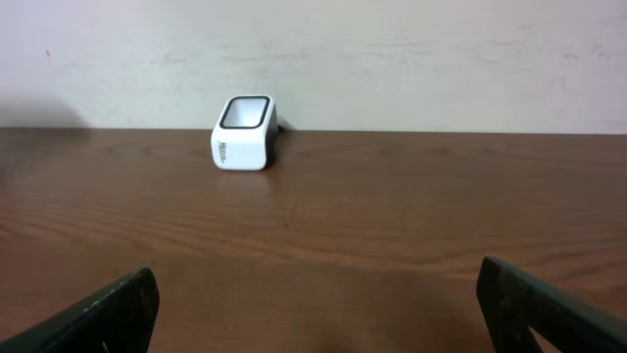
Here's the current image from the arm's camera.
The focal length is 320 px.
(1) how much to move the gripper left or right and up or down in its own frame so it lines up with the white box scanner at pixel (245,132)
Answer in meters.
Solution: left: 0.099 / down: 0.068
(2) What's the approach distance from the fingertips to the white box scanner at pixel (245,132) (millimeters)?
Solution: 383
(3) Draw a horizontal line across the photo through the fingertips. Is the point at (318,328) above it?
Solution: no
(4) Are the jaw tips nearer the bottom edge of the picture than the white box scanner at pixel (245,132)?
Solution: yes
